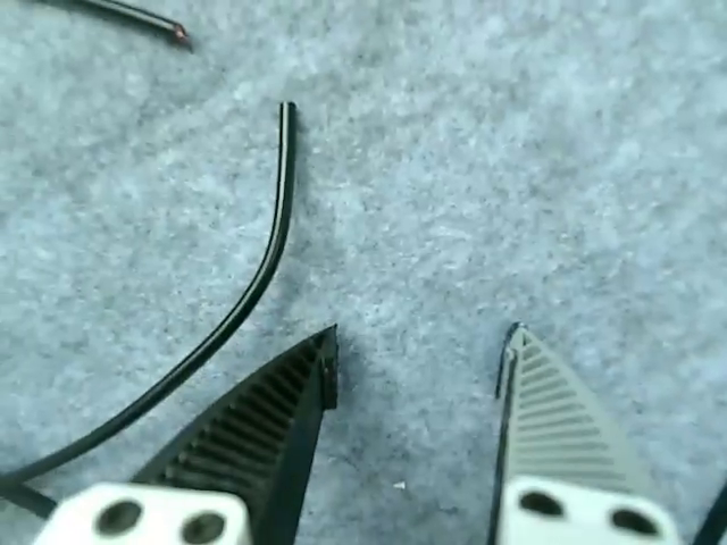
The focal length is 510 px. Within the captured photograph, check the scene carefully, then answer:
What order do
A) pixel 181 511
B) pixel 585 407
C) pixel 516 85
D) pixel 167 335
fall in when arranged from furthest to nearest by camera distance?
pixel 167 335, pixel 516 85, pixel 585 407, pixel 181 511

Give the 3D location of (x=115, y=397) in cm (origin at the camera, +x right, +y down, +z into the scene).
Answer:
(-8.2, 4.1, 17.1)

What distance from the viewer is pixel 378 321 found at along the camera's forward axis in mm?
159

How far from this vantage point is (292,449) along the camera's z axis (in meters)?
0.096

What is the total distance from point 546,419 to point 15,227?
0.159 metres

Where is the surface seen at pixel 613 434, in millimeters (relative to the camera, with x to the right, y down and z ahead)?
(44, 28, 90)

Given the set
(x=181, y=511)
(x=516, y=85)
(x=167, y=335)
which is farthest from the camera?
(x=167, y=335)

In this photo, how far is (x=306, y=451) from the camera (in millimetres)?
104

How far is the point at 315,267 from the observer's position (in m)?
0.156

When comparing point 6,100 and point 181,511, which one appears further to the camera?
point 6,100

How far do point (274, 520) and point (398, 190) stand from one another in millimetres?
94

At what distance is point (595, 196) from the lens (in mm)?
144

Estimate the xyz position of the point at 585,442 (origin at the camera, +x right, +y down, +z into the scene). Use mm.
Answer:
(38, 29, 88)

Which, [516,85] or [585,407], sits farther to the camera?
[516,85]

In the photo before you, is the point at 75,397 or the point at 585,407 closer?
the point at 585,407

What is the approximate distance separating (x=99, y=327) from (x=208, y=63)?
0.294ft

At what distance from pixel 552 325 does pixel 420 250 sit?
0.151ft

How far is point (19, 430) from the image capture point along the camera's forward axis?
0.176 m

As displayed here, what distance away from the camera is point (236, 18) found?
13.9 centimetres

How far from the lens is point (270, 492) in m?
0.083

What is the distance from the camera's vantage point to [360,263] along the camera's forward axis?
0.506 ft

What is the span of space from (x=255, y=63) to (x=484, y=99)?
0.064m

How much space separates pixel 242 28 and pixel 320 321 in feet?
0.282
